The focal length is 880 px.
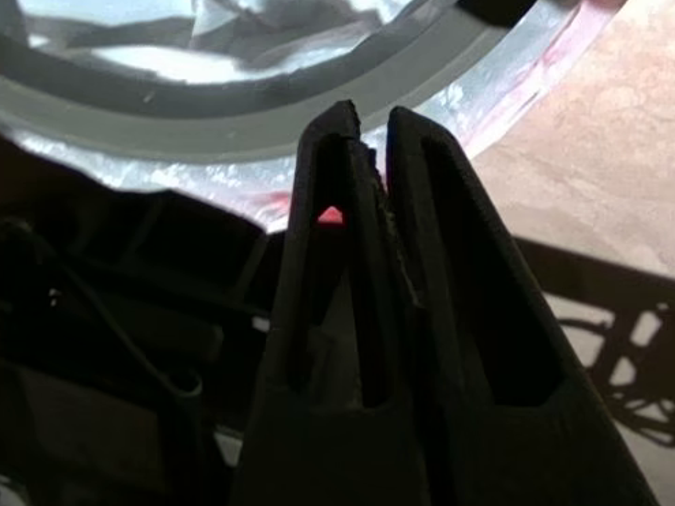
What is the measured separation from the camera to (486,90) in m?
0.217

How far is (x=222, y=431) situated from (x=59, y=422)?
93 millimetres

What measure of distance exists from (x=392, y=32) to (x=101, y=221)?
0.338 metres

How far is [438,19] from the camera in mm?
215

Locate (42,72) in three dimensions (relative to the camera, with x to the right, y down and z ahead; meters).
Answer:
(-0.090, -0.055, 0.264)

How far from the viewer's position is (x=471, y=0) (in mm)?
207

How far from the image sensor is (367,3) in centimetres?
22.8

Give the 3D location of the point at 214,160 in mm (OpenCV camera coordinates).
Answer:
(-34, -26, 244)

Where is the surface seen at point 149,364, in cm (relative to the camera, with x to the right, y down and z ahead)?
(-9.2, 5.4, 43.5)

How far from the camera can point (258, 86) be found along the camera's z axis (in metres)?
0.246

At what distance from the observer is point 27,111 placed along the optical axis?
0.261 metres

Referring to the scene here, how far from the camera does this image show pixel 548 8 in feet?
0.652

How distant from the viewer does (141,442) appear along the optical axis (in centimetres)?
45.1

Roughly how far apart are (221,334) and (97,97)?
0.232 m

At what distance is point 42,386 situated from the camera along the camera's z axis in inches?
17.96
